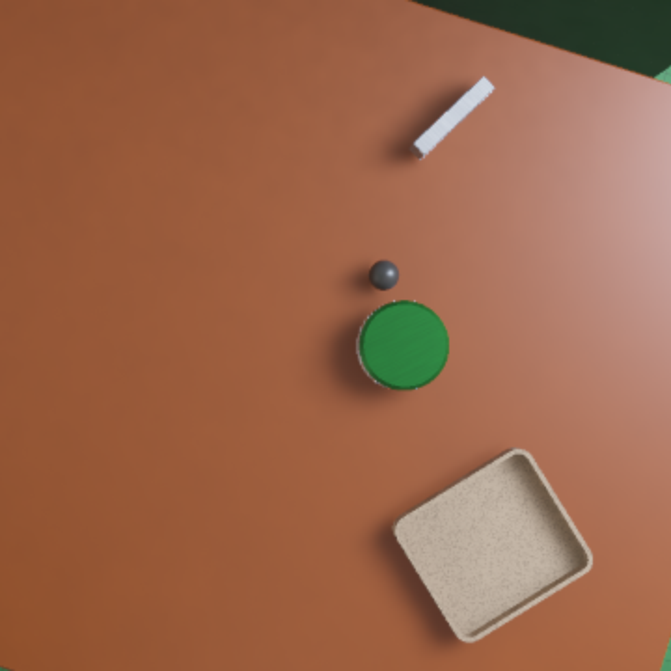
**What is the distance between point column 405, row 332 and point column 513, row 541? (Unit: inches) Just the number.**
9.0

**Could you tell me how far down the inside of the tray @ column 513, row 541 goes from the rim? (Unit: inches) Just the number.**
0.7

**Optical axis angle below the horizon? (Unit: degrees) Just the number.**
86

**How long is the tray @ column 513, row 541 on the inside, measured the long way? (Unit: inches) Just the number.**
5.5

